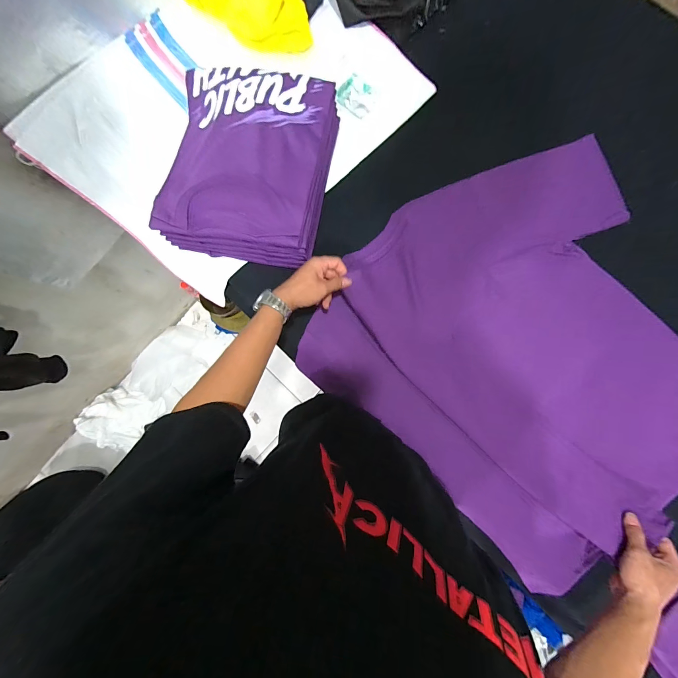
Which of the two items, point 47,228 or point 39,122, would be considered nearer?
point 39,122

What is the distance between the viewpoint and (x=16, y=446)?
1175 mm

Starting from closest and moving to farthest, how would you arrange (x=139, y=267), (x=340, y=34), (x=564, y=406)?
(x=564, y=406) → (x=340, y=34) → (x=139, y=267)

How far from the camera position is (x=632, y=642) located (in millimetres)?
403

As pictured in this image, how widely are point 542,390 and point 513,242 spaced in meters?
0.287

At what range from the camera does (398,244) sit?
0.621 m

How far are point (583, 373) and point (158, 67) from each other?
110.1 centimetres

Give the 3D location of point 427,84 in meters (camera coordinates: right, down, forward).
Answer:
(0.181, -0.524, 0.626)

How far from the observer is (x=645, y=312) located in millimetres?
558

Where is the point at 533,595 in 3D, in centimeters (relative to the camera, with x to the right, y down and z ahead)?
(36.4, 48.1, 57.0)

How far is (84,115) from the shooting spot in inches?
26.01

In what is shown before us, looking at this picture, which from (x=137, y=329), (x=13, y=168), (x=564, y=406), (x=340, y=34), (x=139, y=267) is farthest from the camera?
(x=137, y=329)

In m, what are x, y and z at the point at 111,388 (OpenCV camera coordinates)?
(-1.071, 0.233, 1.432)

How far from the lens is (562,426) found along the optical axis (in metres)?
0.557

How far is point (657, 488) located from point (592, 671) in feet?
1.013

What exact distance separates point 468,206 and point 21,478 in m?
1.981

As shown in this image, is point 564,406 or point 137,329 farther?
point 137,329

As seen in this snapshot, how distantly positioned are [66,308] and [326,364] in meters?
0.948

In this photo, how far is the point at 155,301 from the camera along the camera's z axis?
126.3 cm

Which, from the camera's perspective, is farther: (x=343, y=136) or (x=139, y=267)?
(x=139, y=267)

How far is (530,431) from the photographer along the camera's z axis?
57.0cm

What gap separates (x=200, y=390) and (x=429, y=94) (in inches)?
28.52

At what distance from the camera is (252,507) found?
1.279ft
